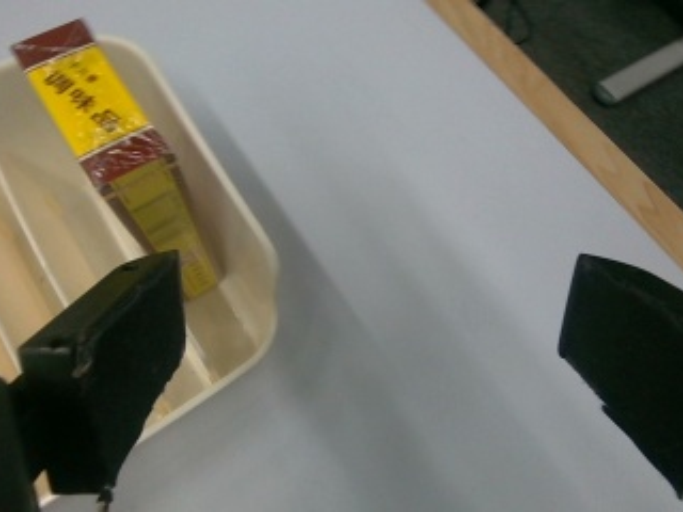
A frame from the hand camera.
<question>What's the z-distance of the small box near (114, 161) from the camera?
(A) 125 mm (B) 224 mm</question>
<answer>(A)</answer>
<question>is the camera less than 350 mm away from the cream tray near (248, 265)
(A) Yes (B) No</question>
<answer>(A)</answer>
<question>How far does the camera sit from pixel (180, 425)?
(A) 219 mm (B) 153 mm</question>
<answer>(A)</answer>
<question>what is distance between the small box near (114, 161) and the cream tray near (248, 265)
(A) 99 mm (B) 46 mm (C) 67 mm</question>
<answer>(C)</answer>
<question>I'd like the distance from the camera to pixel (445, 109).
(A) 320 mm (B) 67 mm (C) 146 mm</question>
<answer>(A)</answer>
